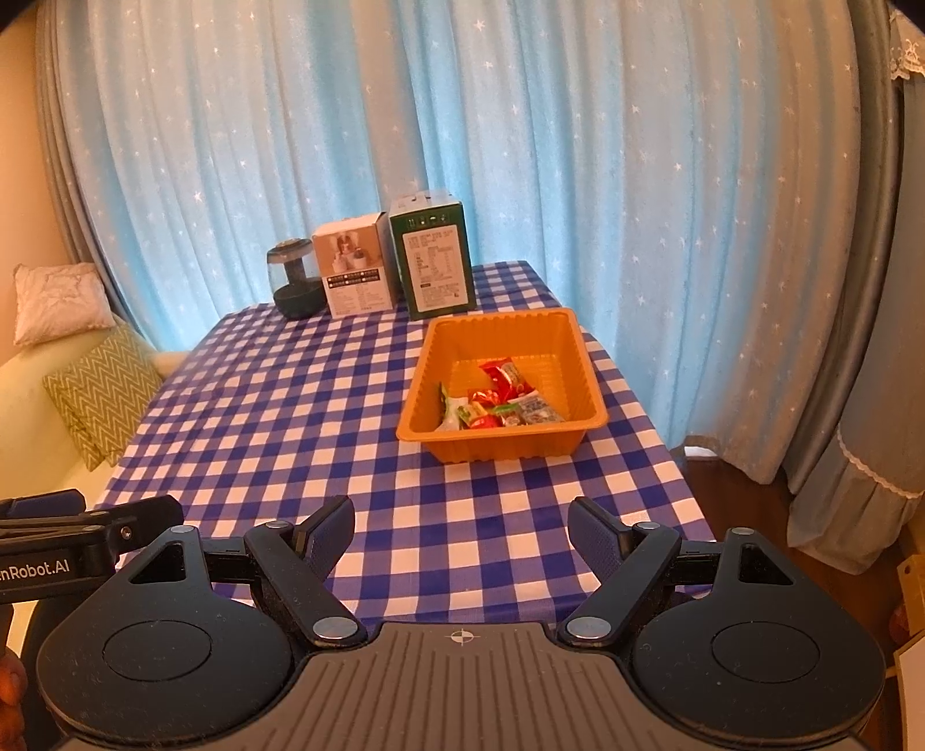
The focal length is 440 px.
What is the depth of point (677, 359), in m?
1.08
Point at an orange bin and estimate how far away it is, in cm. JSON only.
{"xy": [544, 342], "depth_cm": 63.6}
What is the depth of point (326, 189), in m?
1.01
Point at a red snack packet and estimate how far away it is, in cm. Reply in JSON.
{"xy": [502, 371], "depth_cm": 55.8}
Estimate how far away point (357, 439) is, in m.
0.55
